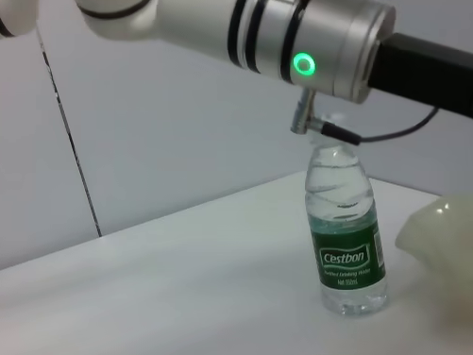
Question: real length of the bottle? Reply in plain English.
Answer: The longest side of the bottle is approximately 0.161 m.

